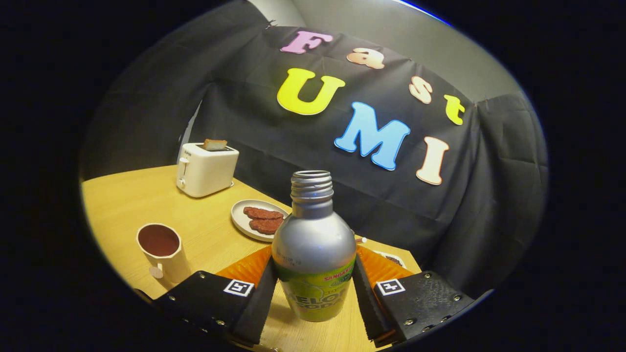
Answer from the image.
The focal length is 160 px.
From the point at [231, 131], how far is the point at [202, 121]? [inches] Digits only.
10.9
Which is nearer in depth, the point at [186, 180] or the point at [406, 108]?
point at [186, 180]
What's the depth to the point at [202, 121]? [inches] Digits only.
29.3
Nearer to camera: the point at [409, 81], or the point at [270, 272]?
point at [270, 272]
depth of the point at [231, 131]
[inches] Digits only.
29.2
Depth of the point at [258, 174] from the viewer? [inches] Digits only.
29.9
